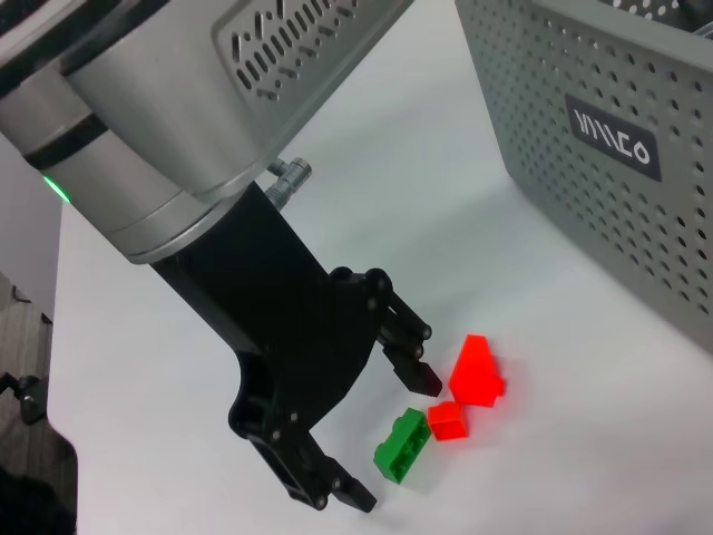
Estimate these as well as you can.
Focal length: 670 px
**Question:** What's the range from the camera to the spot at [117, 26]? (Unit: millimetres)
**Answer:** 158 millimetres

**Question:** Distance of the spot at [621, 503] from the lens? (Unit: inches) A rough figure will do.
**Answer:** 10 inches

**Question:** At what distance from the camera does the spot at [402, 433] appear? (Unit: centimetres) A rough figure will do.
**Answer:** 31 centimetres

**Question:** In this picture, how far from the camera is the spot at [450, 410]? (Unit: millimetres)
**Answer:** 306 millimetres

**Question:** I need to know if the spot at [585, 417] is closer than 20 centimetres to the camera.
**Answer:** no

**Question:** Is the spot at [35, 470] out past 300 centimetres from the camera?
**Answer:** no

